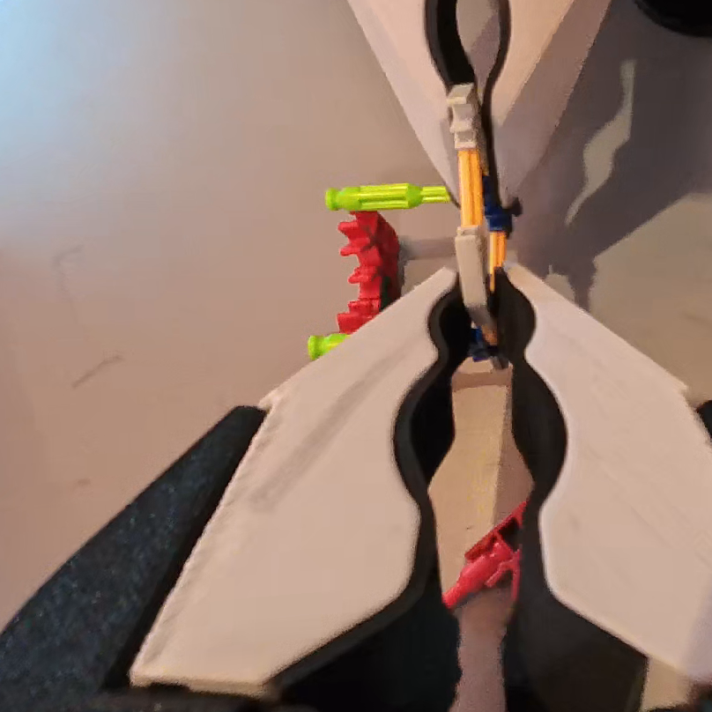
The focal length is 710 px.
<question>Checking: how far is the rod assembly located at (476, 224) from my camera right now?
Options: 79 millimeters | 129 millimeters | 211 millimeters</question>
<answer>129 millimeters</answer>
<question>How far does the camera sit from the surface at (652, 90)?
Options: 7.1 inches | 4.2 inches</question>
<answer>7.1 inches</answer>
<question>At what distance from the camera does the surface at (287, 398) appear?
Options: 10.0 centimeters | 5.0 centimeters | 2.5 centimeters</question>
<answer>10.0 centimeters</answer>
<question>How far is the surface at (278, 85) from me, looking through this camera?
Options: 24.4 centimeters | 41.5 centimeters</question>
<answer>24.4 centimeters</answer>
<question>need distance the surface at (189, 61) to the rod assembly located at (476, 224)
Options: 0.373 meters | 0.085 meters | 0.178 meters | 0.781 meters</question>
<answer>0.178 meters</answer>
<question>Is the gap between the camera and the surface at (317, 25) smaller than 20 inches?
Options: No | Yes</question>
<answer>Yes</answer>
